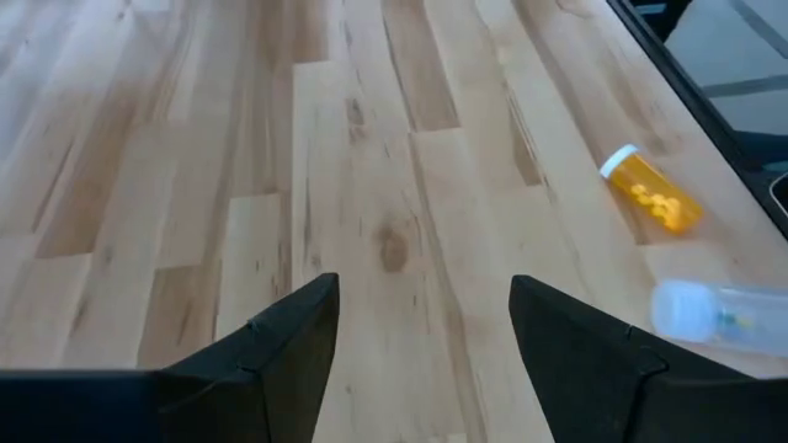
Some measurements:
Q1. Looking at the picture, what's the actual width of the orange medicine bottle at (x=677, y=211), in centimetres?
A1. Around 2.3 centimetres across.

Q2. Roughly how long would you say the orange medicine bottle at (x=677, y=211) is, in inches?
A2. Probably 2.6 inches.

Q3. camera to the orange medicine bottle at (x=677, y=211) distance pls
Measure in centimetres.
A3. About 25.1 centimetres from the camera.

